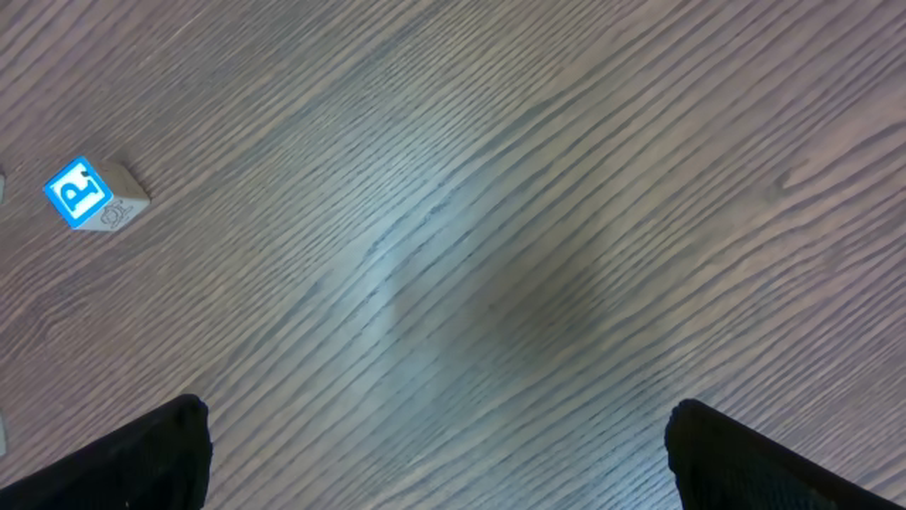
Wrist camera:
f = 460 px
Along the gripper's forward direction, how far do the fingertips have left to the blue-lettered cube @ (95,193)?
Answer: 16.6 centimetres
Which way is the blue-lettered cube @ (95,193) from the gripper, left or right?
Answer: left
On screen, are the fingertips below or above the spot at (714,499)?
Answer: above
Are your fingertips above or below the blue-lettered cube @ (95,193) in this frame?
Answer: below
